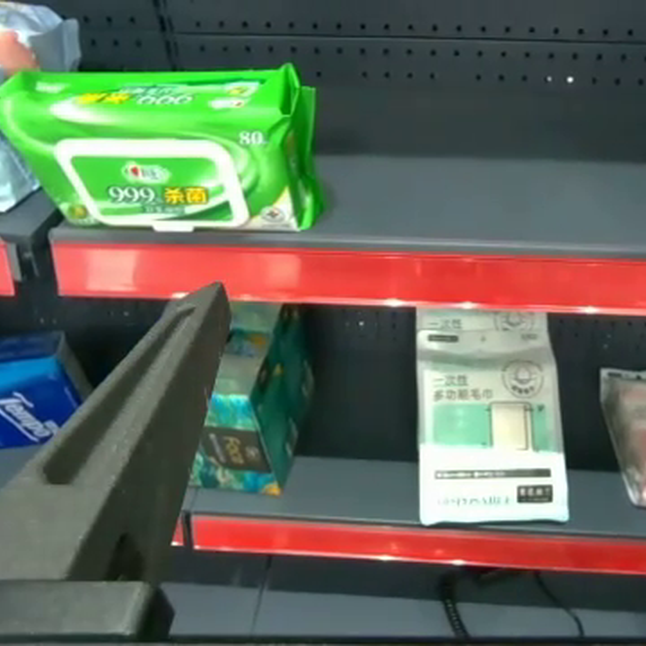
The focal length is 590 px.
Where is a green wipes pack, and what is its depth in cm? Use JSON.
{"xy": [171, 151], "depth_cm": 37.0}
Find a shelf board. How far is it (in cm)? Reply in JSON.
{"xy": [557, 235], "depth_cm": 42.2}
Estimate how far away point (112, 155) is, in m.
0.373
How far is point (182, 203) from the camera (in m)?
0.401
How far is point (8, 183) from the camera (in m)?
0.448
